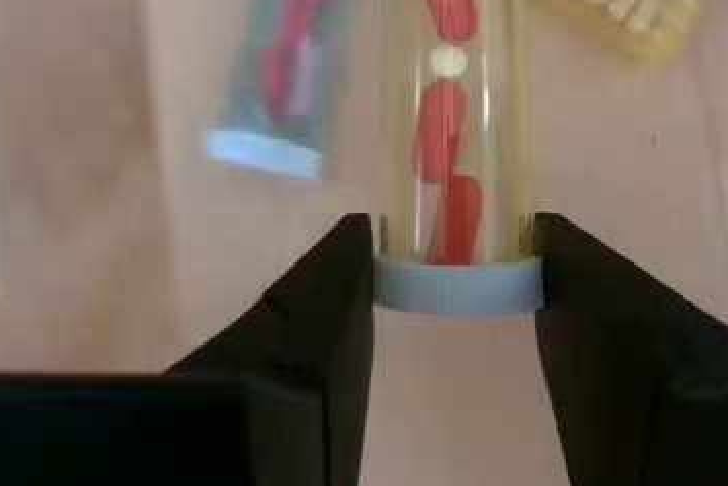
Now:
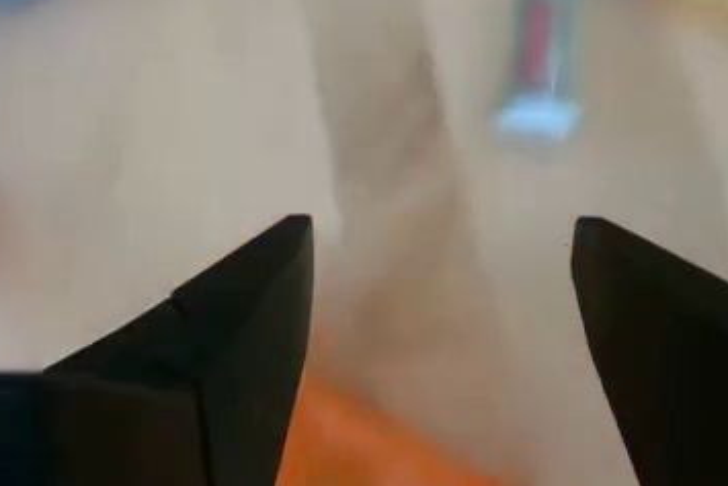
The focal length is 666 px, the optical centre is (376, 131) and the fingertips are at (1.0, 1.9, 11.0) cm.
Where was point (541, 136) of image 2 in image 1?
[281, 171]
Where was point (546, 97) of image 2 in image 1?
[289, 119]
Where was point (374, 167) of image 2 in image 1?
[54, 194]
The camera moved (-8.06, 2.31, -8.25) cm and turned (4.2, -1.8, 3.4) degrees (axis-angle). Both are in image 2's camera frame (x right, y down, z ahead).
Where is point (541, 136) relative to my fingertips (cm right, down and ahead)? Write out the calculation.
Match in image 1: (281, 171)
Lens distortion: small
Corrected for the turn = (281, 171) rotated by (-4.2, 1.8, -3.4) degrees = (306, 225)
Disparity in x = 306 - 541 = -235 px
Pixels from centre = 306 - 376 = -70 px
Depth = (focal length * move right - pixels from centre * move ahead) / disparity = (666 * (-8.06) - (-70) * (-8.25)) / (-235) = (-5367.96 - 577.5) / (-235) = -5945.46 / (-235) = 25.3 cm
Right of the camera = (x - centre x) * depth / focal length = (541 - 376) * 25.3 / 666 = 6.3 cm
Down from the camera = (y - centre y) * depth / focal length = (136 - 131) * 25.3 / 666 = 0.2 cm
Offset = (right, down, depth) - fingertips = (6.3, 0.2, 25.3) - (1.0, 1.9, 11.0) = (5.3, -1.7, 14.3) cm
If I closed now, would that point be between the fingertips? no
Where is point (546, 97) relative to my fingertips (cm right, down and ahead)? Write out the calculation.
Match in image 1: (289, 119)
Lens distortion: small
Corrected for the turn = (289, 119) rotated by (-4.2, 1.8, -3.4) degrees = (311, 172)
Disparity in x = 311 - 546 = -235 px
Pixels from centre = 311 - 376 = -65 px
Depth = (focal length * move right - pixels from centre * move ahead) / disparity = (666 * (-8.06) - (-65) * (-8.25)) / (-235) = (-5367.96 - 536.25) / (-235) = -5904.21 / (-235) = 25.1 cm
Right of the camera = (x - centre x) * depth / focal length = (546 - 376) * 25.1 / 666 = 6.4 cm
Down from the camera = (y - centre y) * depth / focal length = (97 - 131) * 25.1 / 666 = -1.3 cm
Offset = (right, down, depth) - fingertips = (6.4, -1.3, 25.1) - (1.0, 1.9, 11.0) = (5.4, -3.2, 14.1) cm
If I closed now, would that point be between the fingertips? no
